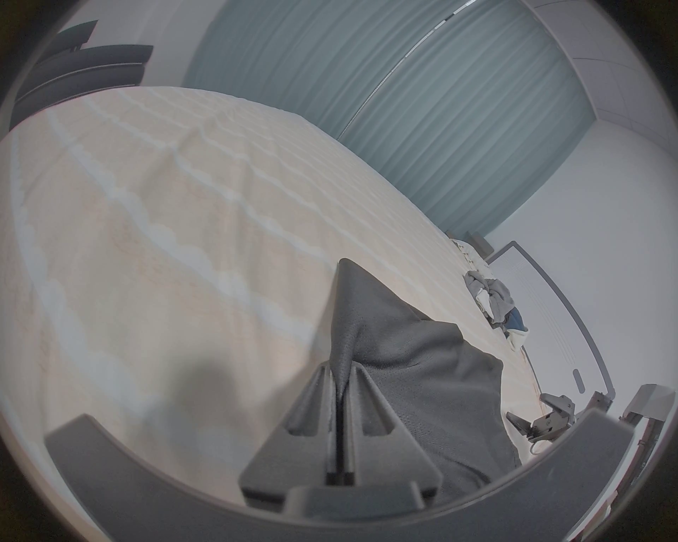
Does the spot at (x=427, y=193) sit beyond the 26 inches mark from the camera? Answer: Yes.
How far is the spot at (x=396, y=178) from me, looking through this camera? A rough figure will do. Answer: 54 inches.
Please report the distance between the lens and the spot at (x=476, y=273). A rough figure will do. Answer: 24 inches.
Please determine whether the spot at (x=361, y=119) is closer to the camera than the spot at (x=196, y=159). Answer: No.
